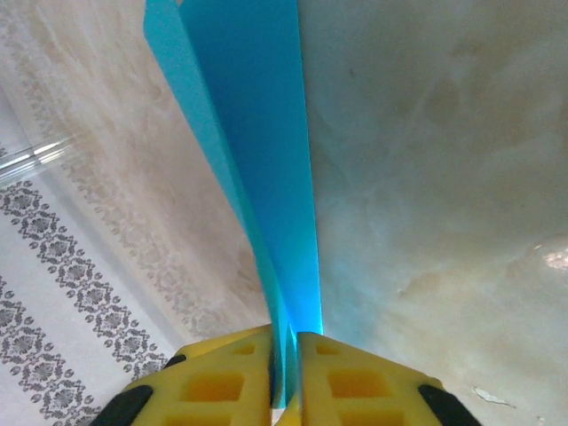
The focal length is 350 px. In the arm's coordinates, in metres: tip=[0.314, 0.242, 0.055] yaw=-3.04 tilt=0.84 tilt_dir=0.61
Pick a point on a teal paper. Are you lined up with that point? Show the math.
Teal paper: pixel (227, 55)
Spot straight below the gripper: (381, 251)
Gap right in the image ~ -0.056 m
Gap up in the image ~ 0.051 m
Image right, in the arm's axes = (cos(yaw), sin(yaw)) = (cos(-3.04), sin(-3.04)) = (-0.995, -0.101)
Image up, in the arm's axes = (-sin(yaw), cos(yaw)) = (0.101, -0.995)
Move = gap right * image right + gap up * image up = -0.056 * (-0.995, -0.101) + 0.051 * (0.101, -0.995) = (0.061, -0.045) m
New position = tip + move = (0.314, 0.242) + (0.061, -0.045) = (0.375, 0.197) m
Distance to move = sqrt(0.061**2 + (-0.045)**2) = 0.076 m
Lined up (within 0.02 m)? 0.076 >= 0.02, so no
